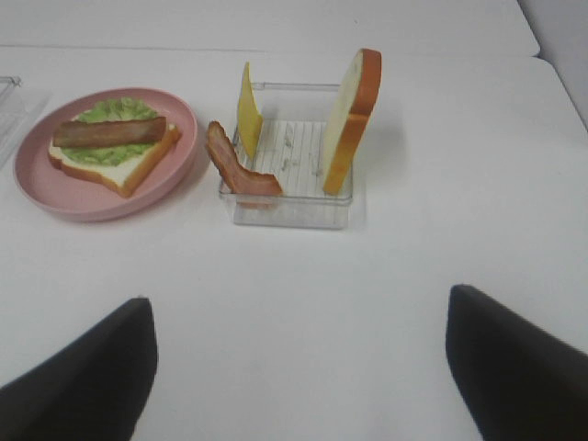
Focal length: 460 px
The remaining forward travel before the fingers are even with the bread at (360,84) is 0.325 m.
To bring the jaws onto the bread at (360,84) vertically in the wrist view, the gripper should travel 0.024 m up.
